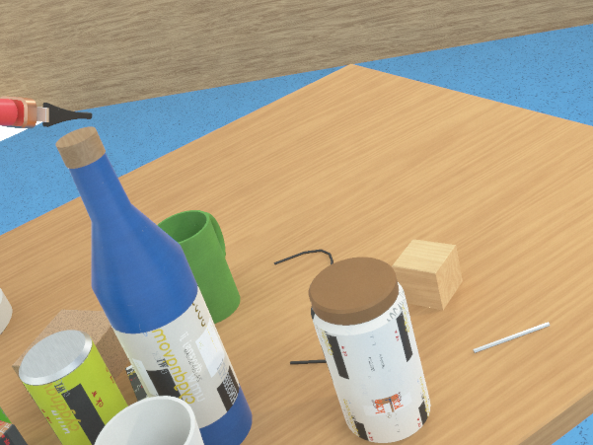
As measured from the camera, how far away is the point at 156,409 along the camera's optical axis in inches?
20.49

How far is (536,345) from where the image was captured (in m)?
0.62

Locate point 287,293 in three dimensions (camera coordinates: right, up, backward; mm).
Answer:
(-10, -79, -780)

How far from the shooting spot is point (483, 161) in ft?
2.98

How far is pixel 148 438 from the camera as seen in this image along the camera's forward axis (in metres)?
0.53

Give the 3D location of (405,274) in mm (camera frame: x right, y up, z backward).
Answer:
(106, -51, -690)

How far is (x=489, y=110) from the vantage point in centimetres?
102.6

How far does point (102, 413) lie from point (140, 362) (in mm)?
83

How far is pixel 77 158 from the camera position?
0.48 m

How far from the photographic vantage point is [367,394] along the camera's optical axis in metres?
0.54

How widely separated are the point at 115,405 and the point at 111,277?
0.16 meters

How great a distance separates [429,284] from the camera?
26.71 inches

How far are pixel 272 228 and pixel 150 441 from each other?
16.47 inches

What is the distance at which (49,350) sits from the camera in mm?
591

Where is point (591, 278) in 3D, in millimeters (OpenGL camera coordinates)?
(278, -53, -673)

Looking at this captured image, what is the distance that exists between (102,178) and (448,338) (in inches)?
13.87
